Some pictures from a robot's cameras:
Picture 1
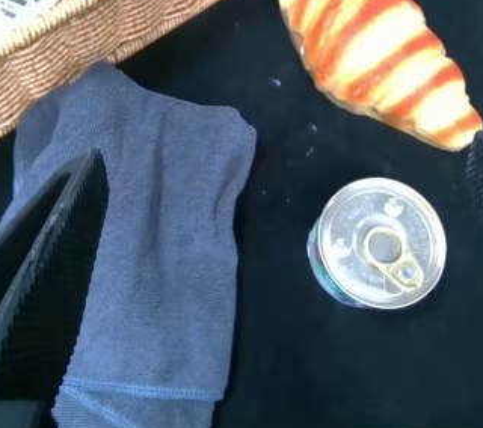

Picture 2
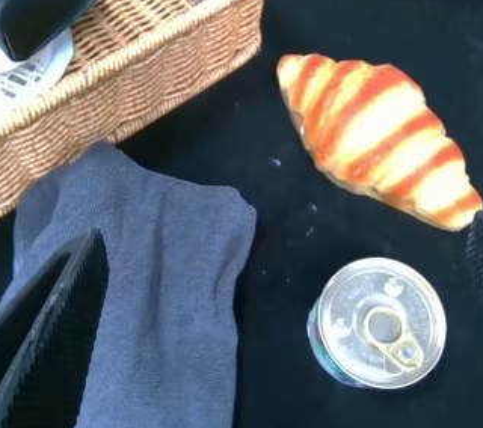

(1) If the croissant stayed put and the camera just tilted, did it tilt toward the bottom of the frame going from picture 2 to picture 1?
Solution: Yes
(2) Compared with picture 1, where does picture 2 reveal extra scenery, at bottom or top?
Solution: Top
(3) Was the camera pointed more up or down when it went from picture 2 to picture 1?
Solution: Down
